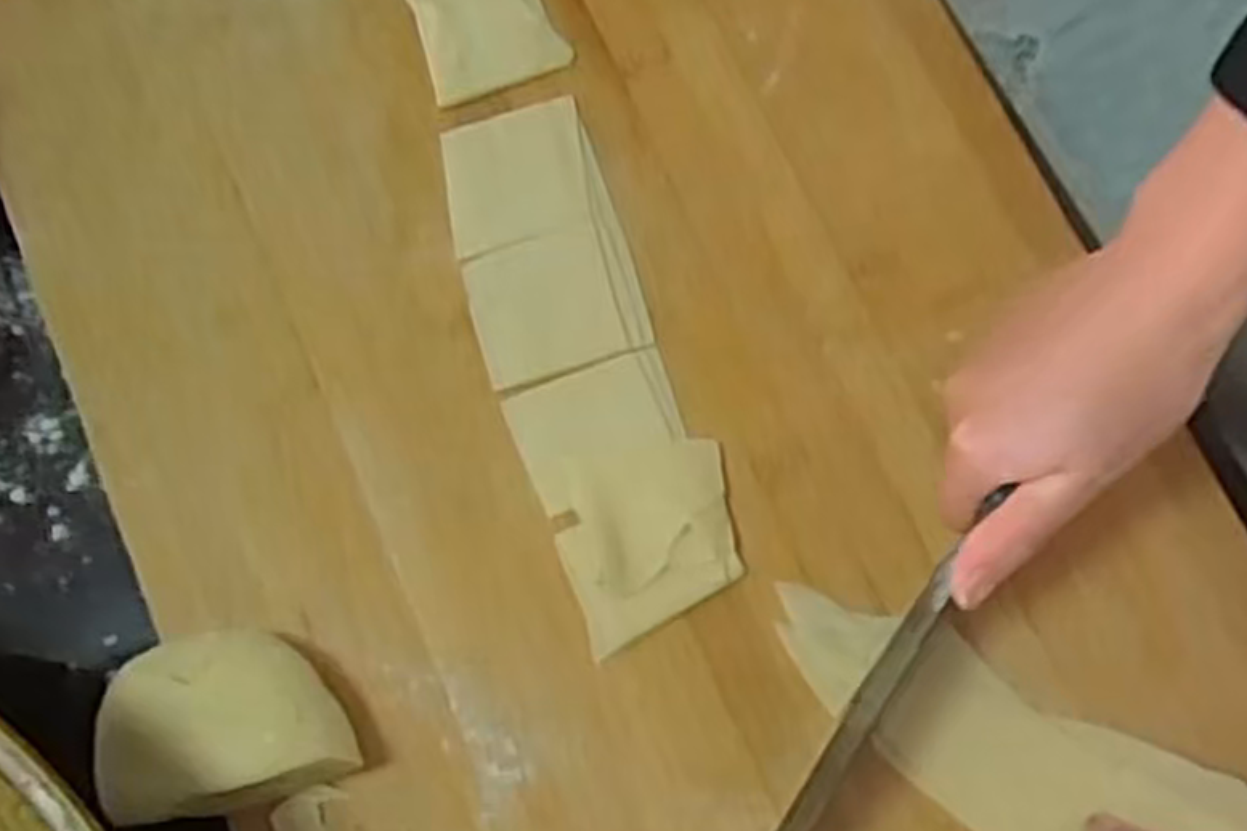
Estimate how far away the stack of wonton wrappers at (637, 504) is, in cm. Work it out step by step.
Opposite edges: (588, 367), (679, 616)
Actual size ≈ 10.5 cm
Size in the image = sqrt((679 - 588)^2 + (616 - 367)^2) = 265 px
Focal length ≈ 1210 px
Distance = focal length * actual size / size in the image = 1210 * 10.5 / 265 = 47.9 cm
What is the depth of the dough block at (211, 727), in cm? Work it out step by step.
Opposite edges: (93, 741), (361, 743)
Actual size ≈ 9.9 cm
Size in the image = sqrt((361 - 93)^2 + (743 - 741)^2) = 268 px
Distance = focal length * actual size / size in the image = 1210 * 9.9 / 268 = 44.7 cm
